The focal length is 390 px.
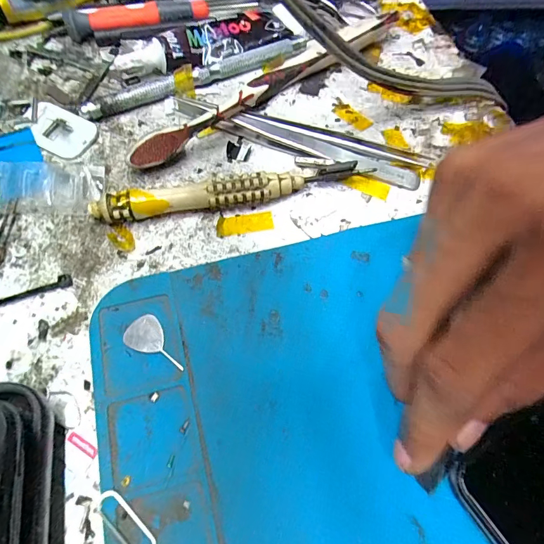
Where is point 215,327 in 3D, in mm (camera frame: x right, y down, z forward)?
(-22, 22, 153)

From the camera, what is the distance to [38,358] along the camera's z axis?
145mm

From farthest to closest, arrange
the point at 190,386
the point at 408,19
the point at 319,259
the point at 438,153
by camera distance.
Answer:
the point at 408,19, the point at 438,153, the point at 319,259, the point at 190,386

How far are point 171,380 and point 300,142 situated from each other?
0.126m

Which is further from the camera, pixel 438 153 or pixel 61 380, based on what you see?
pixel 438 153

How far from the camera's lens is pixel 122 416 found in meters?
0.136

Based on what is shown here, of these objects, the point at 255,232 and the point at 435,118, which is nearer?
the point at 255,232

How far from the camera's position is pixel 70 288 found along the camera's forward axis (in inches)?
6.24

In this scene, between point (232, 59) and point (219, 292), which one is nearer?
point (219, 292)

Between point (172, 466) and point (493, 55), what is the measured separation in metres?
1.679

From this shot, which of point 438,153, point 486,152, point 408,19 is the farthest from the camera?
point 408,19

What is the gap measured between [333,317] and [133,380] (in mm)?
80

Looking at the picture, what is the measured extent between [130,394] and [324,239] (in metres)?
0.101

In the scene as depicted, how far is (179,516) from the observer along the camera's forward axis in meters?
0.124

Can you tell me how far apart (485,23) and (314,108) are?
4.389 feet

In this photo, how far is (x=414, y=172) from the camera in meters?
0.191

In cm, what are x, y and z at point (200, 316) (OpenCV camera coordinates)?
(-2.9, 1.8, 15.4)

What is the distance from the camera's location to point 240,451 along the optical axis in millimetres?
134

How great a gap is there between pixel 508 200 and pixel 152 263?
0.131 m

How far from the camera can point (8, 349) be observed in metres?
0.146

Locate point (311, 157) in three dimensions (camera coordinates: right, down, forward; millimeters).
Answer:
(19, -56, 189)

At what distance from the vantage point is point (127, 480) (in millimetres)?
127

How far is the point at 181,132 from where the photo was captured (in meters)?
0.177
